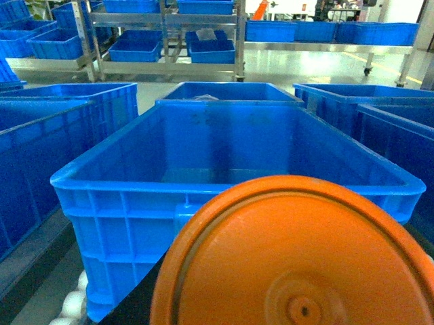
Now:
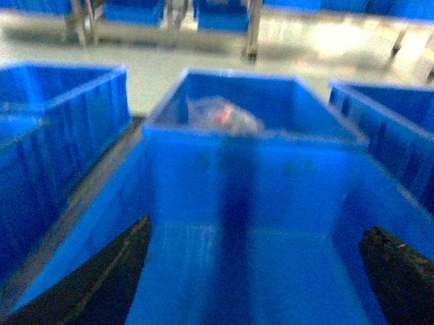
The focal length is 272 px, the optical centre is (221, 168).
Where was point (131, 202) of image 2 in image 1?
[152, 132]
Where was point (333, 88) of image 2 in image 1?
[295, 86]
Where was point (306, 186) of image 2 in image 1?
[265, 132]
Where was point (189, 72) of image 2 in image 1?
[185, 82]
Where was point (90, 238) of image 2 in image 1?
[136, 127]
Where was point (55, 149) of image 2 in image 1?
[95, 125]
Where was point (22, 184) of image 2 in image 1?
[80, 136]
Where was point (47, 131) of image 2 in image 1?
[93, 108]
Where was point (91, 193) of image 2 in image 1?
hidden
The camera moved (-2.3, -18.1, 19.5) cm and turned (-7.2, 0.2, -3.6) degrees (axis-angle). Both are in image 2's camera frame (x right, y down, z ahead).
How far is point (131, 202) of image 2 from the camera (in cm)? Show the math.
Match in image 1: (152, 132)
Lens distortion: small
Corrected for the turn = (152, 132) rotated by (7.2, -0.2, 3.6) degrees = (153, 92)
Parallax in y = 92 − 202 = -110 px
Pixels from centre = 92 − 168 = -76 px
Depth = (focal length × move down − pixels from centre × move ahead) ÷ parallax = (272 × (-18.1) − (-76) × 19.5) ÷ (-110) = (-4923.2 − (-1482)) ÷ (-110) = -3441.2 ÷ (-110) = 31.3 cm
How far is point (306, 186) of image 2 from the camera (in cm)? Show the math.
Match in image 1: (265, 132)
Lens distortion: small
Corrected for the turn = (265, 132) rotated by (7.2, -0.2, 3.6) degrees = (268, 99)
Parallax in y = 99 − 186 = -87 px
Pixels from centre = 99 − 168 = -69 px
Depth = (focal length × move down − pixels from centre × move ahead) ÷ parallax = (272 × (-18.1) − (-69) × 19.5) ÷ (-87) = (-4923.2 − (-1345.5)) ÷ (-87) = -3577.7 ÷ (-87) = 41.1 cm
